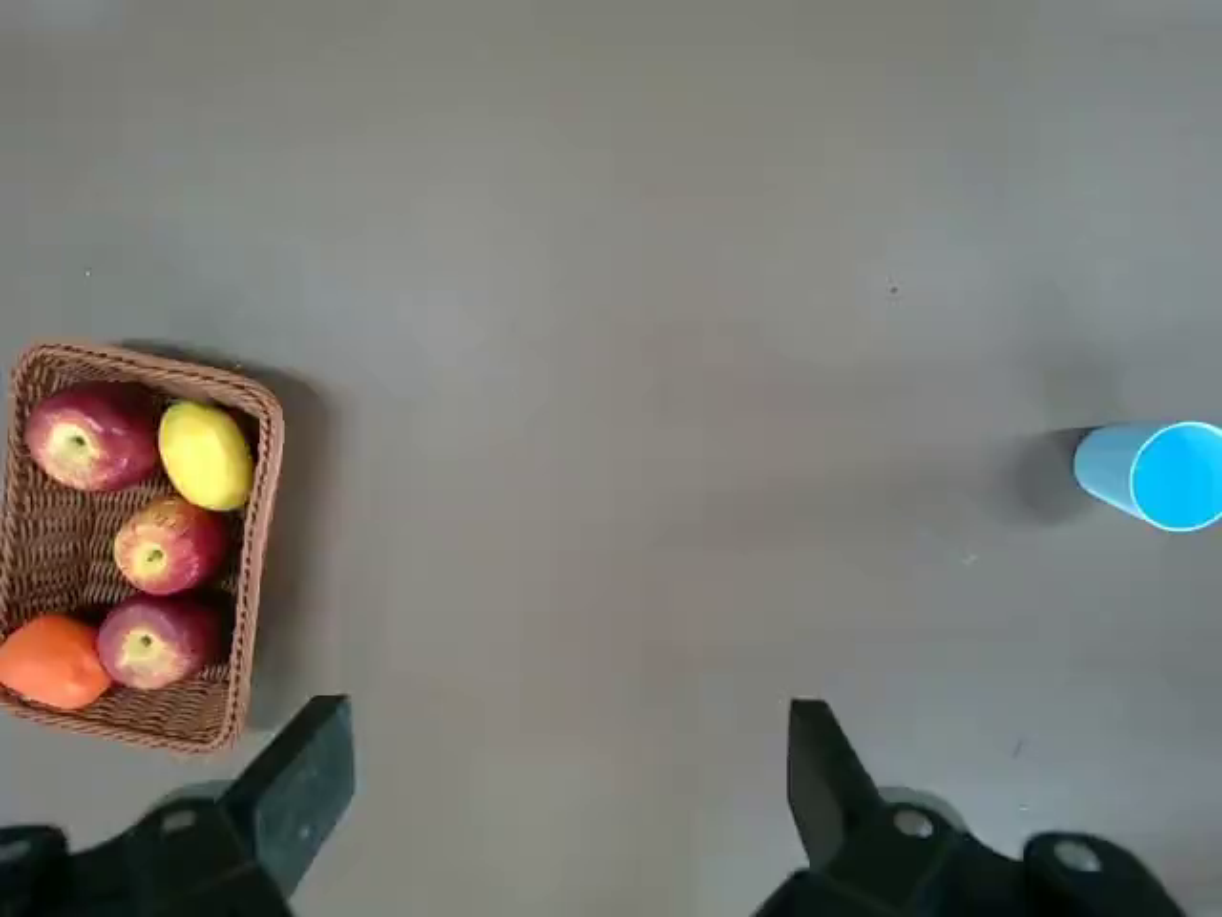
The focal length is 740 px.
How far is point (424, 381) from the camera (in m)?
0.58
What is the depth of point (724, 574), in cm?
60.5
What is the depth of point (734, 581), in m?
0.60
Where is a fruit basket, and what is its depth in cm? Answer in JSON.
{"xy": [58, 530], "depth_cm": 57.2}
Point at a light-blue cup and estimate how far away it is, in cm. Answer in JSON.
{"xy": [1156, 472], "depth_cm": 51.3}
